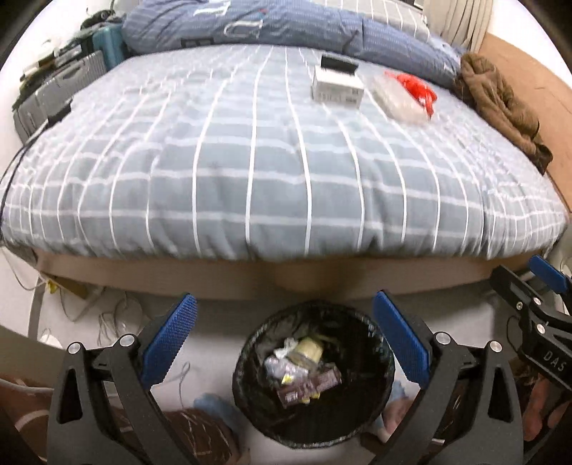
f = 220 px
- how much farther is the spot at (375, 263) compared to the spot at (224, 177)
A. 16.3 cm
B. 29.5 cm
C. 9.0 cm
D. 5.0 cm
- C
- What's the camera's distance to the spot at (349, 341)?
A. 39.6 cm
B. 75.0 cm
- A
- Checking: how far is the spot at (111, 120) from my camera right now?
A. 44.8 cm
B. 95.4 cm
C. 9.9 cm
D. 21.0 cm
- D
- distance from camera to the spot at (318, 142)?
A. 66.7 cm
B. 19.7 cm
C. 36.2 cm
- B
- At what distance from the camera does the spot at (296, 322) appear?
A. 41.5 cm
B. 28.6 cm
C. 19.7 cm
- A
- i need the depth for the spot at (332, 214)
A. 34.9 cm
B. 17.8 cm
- B
